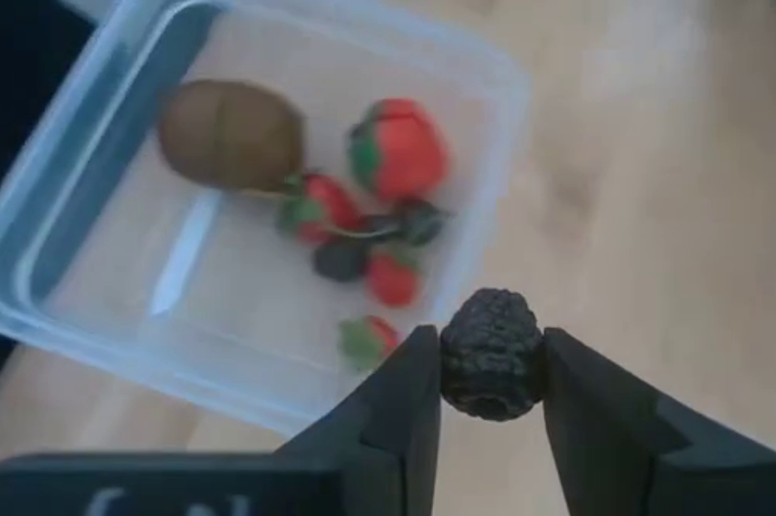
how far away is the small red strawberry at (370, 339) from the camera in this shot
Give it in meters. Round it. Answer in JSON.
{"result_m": 0.24}

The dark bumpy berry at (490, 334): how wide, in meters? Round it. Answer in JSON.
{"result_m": 0.02}

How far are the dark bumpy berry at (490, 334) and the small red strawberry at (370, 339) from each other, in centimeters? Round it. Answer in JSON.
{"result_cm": 15}

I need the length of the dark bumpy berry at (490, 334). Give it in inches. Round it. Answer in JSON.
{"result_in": 1}

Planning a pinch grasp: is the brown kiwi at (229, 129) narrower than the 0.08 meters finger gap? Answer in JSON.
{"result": true}

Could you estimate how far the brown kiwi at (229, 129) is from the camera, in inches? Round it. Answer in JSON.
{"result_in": 8}

